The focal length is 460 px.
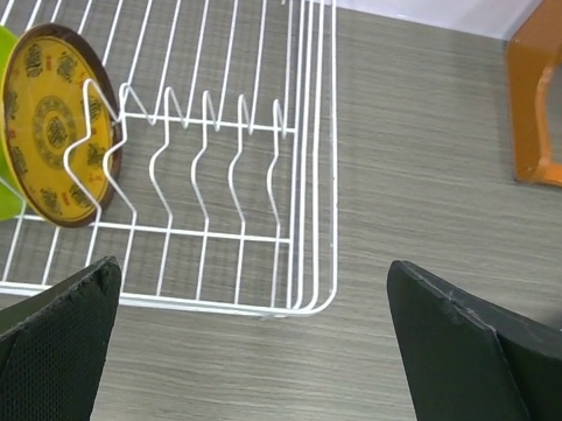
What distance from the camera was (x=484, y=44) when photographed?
0.536 metres

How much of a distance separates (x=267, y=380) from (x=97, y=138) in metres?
0.248

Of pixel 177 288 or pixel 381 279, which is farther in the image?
pixel 381 279

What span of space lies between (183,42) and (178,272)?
0.817 ft

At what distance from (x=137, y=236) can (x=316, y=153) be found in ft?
0.581

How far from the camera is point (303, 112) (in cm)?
46.5

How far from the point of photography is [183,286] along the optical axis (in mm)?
378

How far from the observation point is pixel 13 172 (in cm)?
27.9

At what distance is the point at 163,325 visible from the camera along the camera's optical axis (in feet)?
1.192

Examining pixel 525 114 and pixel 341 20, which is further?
pixel 341 20

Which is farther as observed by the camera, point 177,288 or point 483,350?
point 177,288

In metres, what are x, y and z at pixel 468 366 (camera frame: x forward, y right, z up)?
(0.095, 0.039, -0.032)

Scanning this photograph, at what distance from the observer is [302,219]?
1.350 ft

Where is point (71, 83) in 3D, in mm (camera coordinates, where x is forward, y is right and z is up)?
(360, -167, 101)

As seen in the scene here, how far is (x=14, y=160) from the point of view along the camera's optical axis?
287 millimetres

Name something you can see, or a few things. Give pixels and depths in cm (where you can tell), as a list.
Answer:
- amber-yellow plate [58, 126]: 34.5 cm
- dish rack [321, 109]

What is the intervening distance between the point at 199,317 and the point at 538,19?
1.498ft

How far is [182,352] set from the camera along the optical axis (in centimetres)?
35.7
